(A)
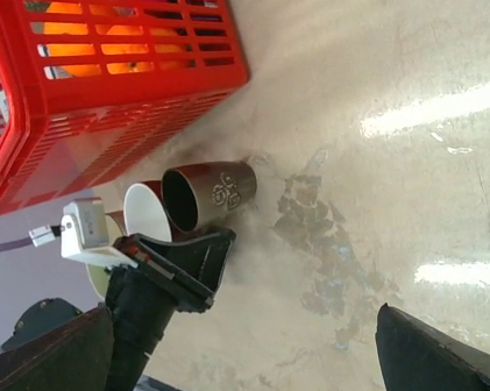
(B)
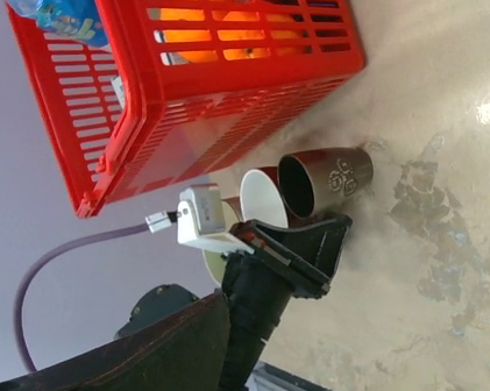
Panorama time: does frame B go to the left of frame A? Yes.
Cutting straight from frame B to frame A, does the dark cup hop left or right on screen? Left.
